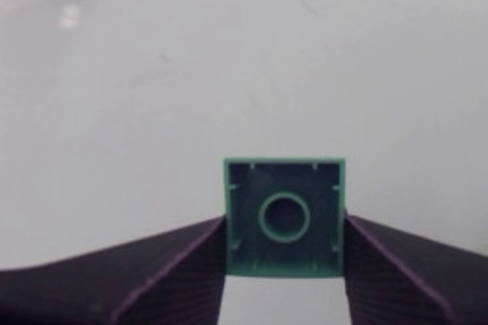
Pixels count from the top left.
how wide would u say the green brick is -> 0.031 m
